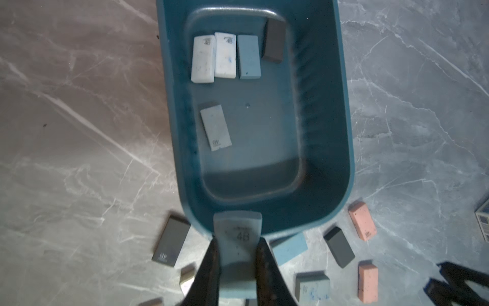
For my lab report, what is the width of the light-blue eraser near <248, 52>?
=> From the image, the width of the light-blue eraser near <248, 52> is estimated at 2.6 cm.
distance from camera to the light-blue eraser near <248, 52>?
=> The distance from the camera to the light-blue eraser near <248, 52> is 19.9 cm.
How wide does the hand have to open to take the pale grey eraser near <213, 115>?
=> Width-wise, the pale grey eraser near <213, 115> comes in at 2.4 cm.
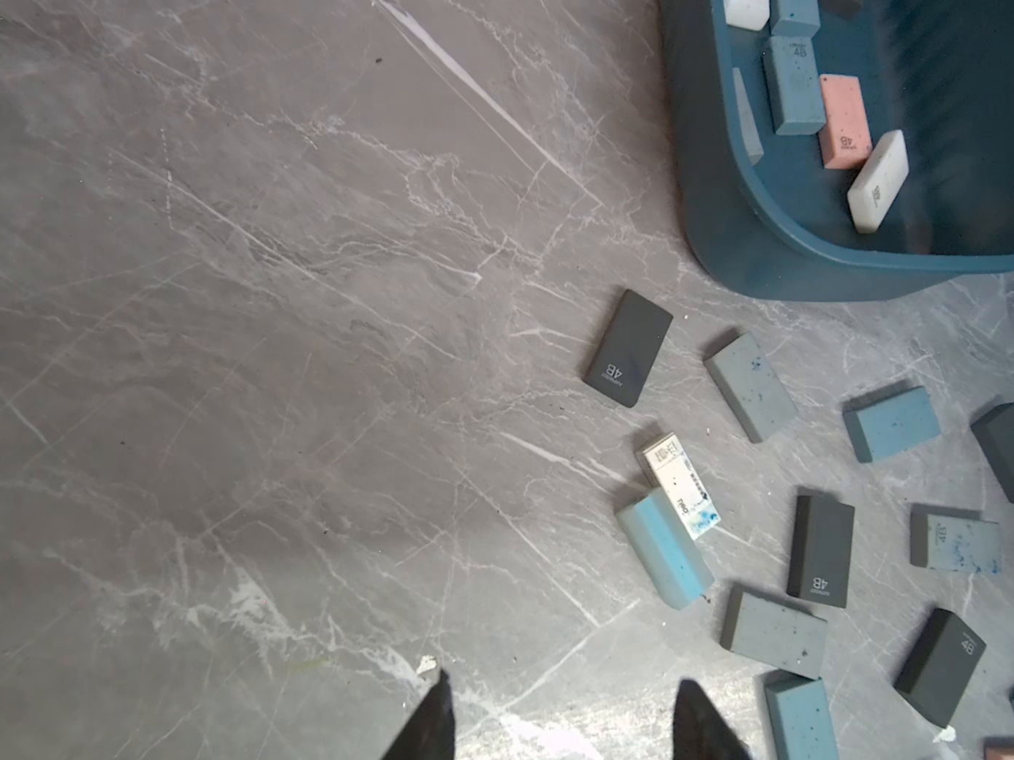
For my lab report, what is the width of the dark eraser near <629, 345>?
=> From the image, the width of the dark eraser near <629, 345> is estimated at 2.5 cm.
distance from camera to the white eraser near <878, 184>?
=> The distance from the camera to the white eraser near <878, 184> is 24.8 cm.
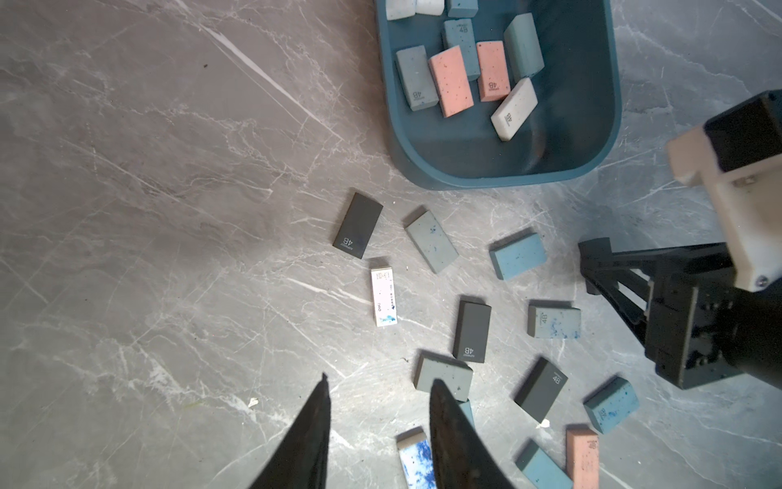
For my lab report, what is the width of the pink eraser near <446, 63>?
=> From the image, the width of the pink eraser near <446, 63> is estimated at 2.6 cm.
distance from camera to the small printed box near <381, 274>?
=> The distance from the camera to the small printed box near <381, 274> is 21.5 cm.
